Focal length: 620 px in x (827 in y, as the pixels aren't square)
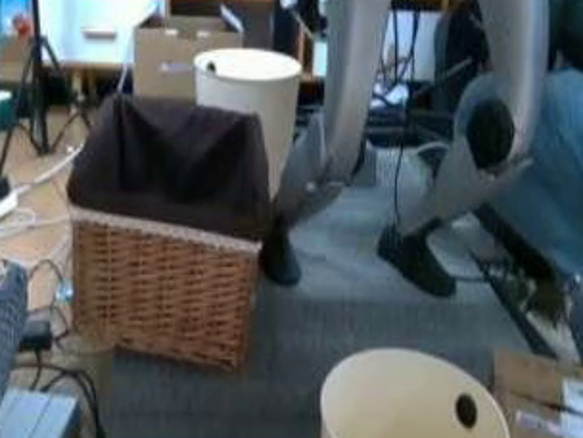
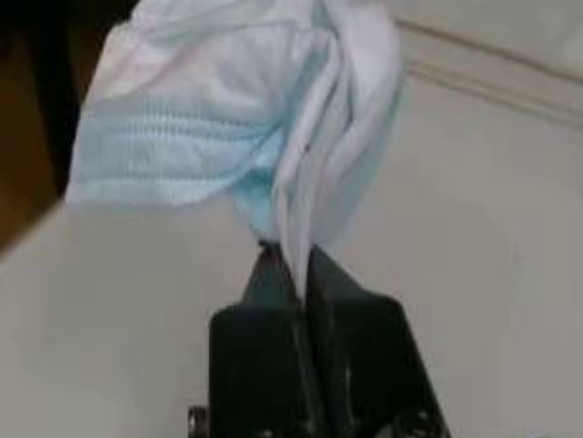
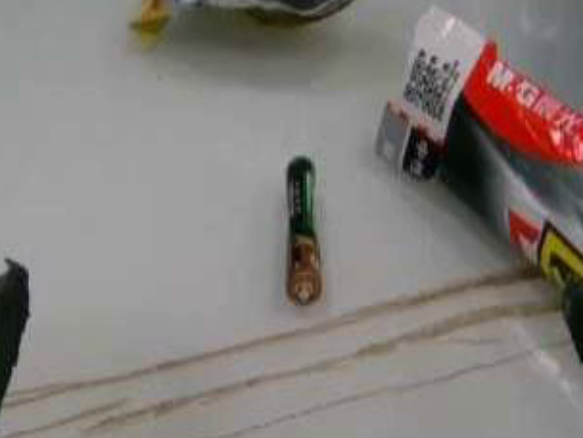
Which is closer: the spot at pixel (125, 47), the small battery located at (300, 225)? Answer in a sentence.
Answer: Between the small battery located at (300, 225) and the spot at pixel (125, 47), the nearer to the camera turns out to be the small battery located at (300, 225).
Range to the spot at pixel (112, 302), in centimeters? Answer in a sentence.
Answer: The spot at pixel (112, 302) appears at a camera distance of 18.2 cm.
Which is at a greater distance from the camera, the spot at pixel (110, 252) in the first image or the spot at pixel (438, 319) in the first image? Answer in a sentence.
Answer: As for the spot at pixel (110, 252) in the first image and the spot at pixel (438, 319) in the first image, the farther away is the spot at pixel (438, 319) in the first image.
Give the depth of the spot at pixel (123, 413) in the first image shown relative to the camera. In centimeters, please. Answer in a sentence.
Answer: From where the picture was taken, the spot at pixel (123, 413) in the first image shown is about 100.4 cm away.
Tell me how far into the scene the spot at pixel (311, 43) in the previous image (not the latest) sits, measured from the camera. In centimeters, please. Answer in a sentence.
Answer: The camera depth at the spot at pixel (311, 43) in the previous image (not the latest) is 15.3 cm.
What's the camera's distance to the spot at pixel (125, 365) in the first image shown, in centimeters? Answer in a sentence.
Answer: Measured from the camera, the spot at pixel (125, 365) in the first image shown is 103.7 cm away.
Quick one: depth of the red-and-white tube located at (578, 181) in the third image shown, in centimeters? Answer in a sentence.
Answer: Measured from the camera, the red-and-white tube located at (578, 181) in the third image shown is 17.3 cm away.
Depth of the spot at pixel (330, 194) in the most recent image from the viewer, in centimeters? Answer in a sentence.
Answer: The camera's distance to the spot at pixel (330, 194) in the most recent image comes out to 21.1 cm.
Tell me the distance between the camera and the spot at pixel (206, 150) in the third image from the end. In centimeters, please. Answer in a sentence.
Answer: Seen from the camera, the spot at pixel (206, 150) in the third image from the end lies at a depth of 134.7 cm.
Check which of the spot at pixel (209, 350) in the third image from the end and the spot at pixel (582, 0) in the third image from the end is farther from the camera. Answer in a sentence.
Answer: As for the spot at pixel (209, 350) in the third image from the end and the spot at pixel (582, 0) in the third image from the end, the farther away is the spot at pixel (582, 0) in the third image from the end.
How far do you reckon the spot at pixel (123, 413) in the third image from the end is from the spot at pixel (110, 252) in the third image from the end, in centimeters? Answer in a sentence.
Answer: The straight-line distance between the spot at pixel (123, 413) in the third image from the end and the spot at pixel (110, 252) in the third image from the end is 20.6 cm.
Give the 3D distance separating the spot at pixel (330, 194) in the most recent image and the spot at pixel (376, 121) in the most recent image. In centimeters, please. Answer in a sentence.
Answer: Measured in 3D, the distance from the spot at pixel (330, 194) in the most recent image to the spot at pixel (376, 121) in the most recent image is 3.7 cm.
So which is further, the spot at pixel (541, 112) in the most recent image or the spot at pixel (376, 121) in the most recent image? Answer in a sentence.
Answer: Between the spot at pixel (541, 112) in the most recent image and the spot at pixel (376, 121) in the most recent image, the object deeper in the scene is the spot at pixel (376, 121) in the most recent image.
